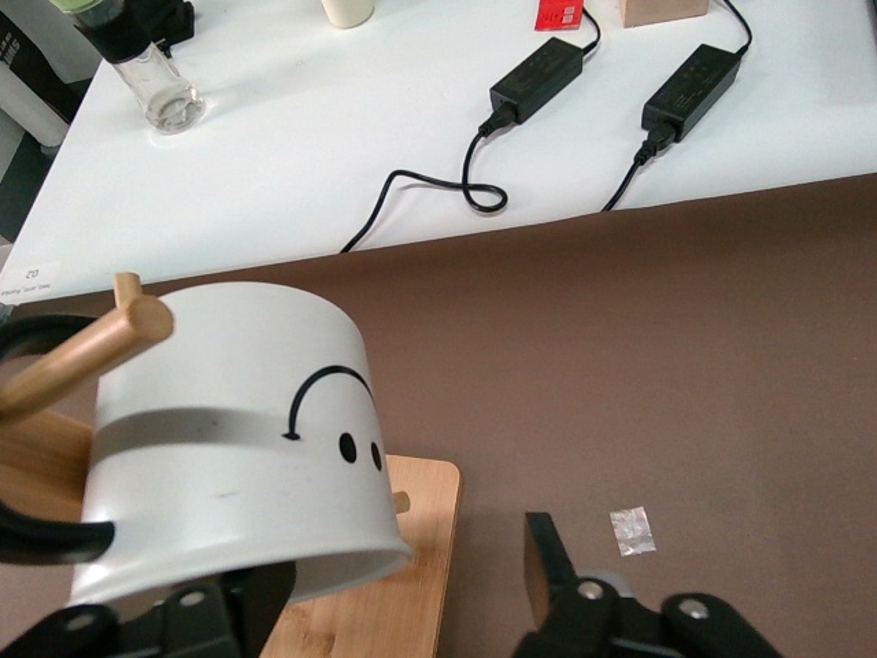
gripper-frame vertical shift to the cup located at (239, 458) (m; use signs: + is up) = +0.03
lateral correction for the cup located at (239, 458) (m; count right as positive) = -0.04
